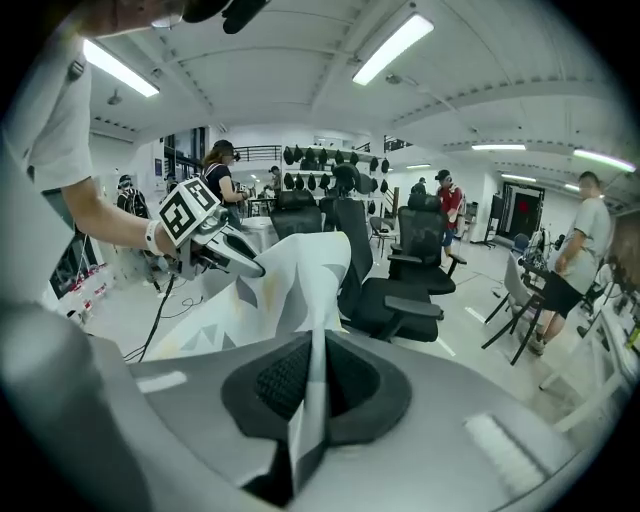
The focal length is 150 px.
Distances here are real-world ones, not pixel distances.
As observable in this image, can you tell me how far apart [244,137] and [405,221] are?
8.539 m

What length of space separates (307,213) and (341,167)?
2.922 feet

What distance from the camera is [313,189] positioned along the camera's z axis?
8.013 feet

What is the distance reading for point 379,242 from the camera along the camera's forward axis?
3.175 m

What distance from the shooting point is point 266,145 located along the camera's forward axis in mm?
6440

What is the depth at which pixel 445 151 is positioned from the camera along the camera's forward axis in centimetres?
326.0

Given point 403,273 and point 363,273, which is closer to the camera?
point 363,273

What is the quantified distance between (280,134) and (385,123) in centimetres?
571.7

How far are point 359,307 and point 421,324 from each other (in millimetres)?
343

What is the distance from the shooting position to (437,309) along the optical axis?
498 millimetres

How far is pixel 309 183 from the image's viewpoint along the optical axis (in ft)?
7.780

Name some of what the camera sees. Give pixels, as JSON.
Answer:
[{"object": "cloth", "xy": [291, 284]}]

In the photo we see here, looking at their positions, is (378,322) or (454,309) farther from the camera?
(454,309)

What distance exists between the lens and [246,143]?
618.8 cm

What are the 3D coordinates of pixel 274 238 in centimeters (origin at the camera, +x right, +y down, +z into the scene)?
(-48.1, -18.7, 160.8)

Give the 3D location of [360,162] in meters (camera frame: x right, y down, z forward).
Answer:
(0.801, -1.785, 2.580)

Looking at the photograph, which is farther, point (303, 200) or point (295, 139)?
point (295, 139)

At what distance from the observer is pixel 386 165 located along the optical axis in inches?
98.70
